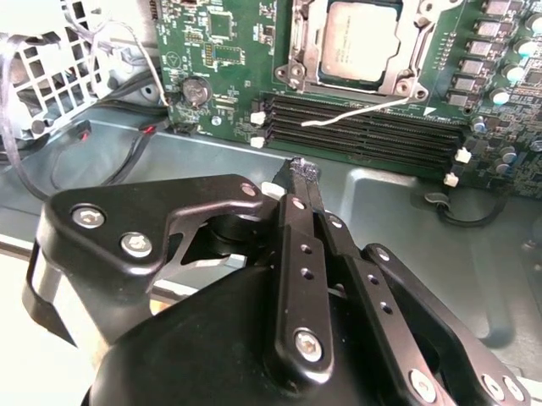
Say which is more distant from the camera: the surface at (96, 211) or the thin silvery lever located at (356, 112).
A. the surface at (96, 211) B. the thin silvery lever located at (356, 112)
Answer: B. the thin silvery lever located at (356, 112)
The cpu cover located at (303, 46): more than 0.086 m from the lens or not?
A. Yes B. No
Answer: A. Yes
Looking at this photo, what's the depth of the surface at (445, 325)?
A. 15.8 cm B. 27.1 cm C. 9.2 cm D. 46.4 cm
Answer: C. 9.2 cm
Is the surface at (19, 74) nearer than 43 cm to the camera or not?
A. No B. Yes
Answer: B. Yes
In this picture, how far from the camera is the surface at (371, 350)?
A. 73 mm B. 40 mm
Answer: A. 73 mm
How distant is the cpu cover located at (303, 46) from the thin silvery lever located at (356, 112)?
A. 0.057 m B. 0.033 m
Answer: A. 0.057 m
